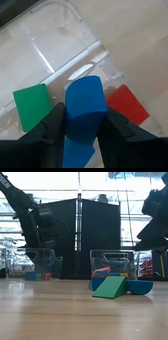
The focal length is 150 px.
nearer of the blue block seen at <84, 105> and the green block seen at <32, 107>:
The blue block
nearer of point <9, 106> and point <95, 80>:
Point <95, 80>
nearer of point <138, 90> and point <126, 157>:
Point <126, 157>
nearer of point <97, 38> and the red block seen at <127, 103>:
The red block seen at <127, 103>
camera range to point <18, 65>:
0.151m
point <152, 122> depth estimate:
0.167m
dist the blue block seen at <84, 105> to the red block seen at <127, 103>:
0.065m
